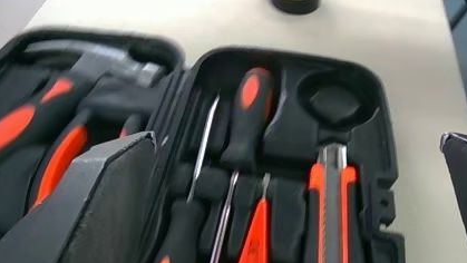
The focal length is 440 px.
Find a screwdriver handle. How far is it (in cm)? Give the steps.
Pixel: (249, 117)
Endpoints: (232, 114), (265, 122)
Apparent span = √((265 − 232)² + (122 − 114)²) = 34 px
Physical span ≈ 2.4 cm
Depth = focal length × physical span ÷ apparent span = 440 × 2.4 ÷ 34 = 31.1 cm
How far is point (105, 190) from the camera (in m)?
0.074
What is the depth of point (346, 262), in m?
0.238
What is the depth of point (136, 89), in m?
0.314
